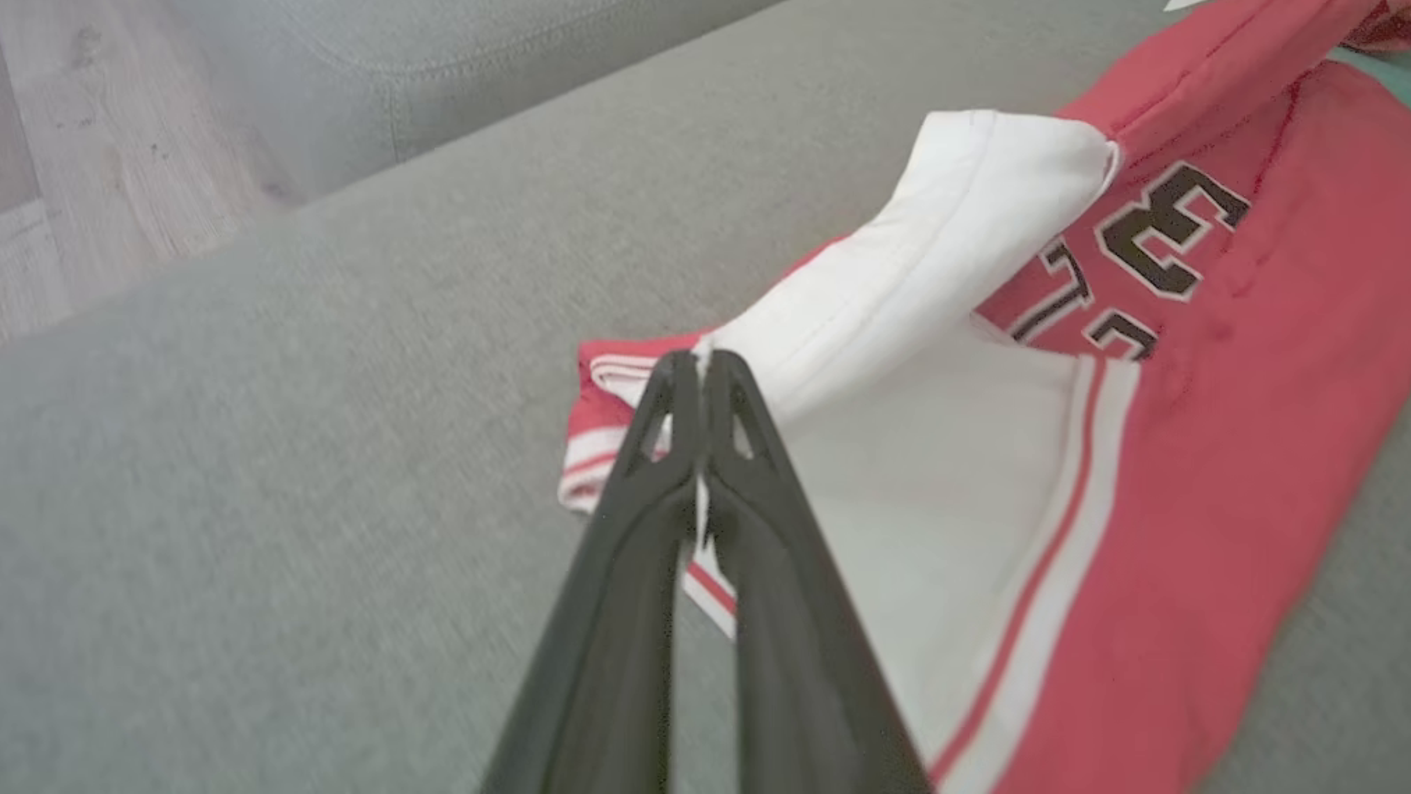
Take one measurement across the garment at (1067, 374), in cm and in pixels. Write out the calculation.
Physical size ≈ 15.9 cm
Edges: (916, 145), (1258, 662)
Apparent size = sqrt((1258 - 916)^2 + (662 - 145)^2) = 620 px
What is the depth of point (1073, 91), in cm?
32.9
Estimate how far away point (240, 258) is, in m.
0.280
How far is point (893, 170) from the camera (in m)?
0.290
